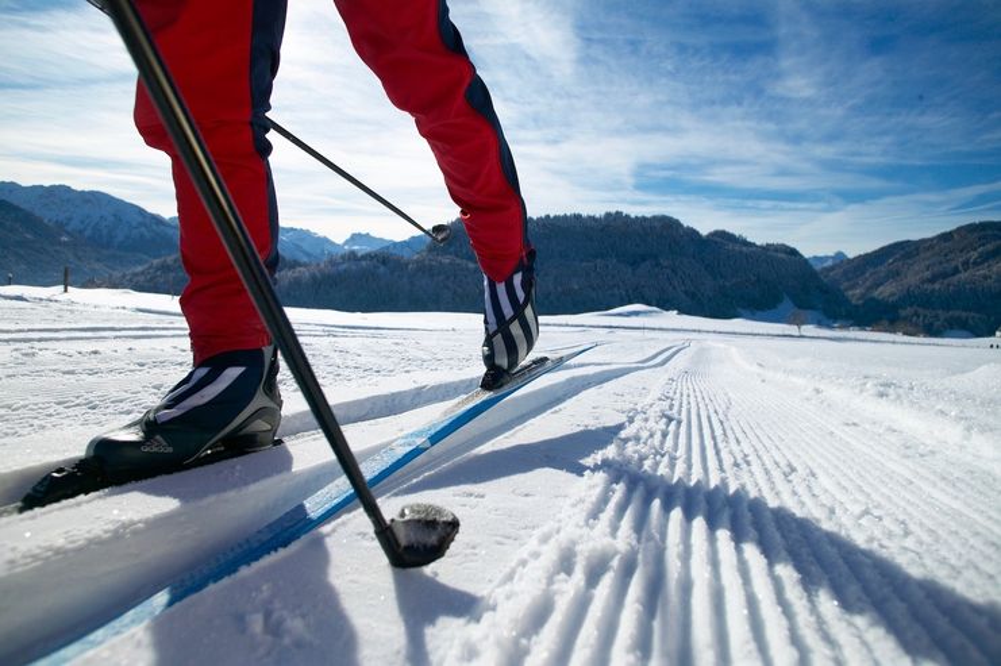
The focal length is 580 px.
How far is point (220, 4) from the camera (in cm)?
60.5
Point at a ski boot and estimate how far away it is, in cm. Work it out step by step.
Location: (180, 428)
Opposite edges: (18, 509), (277, 374)
Apparent size = √((277 − 18)² + (509 − 374)²) = 292 px
Actual size ≈ 31.5 cm
Depth = focal length × actual size / apparent size = 580 × 31.5 / 292 = 62.6 cm
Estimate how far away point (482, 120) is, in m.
0.860
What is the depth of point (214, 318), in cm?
67.0
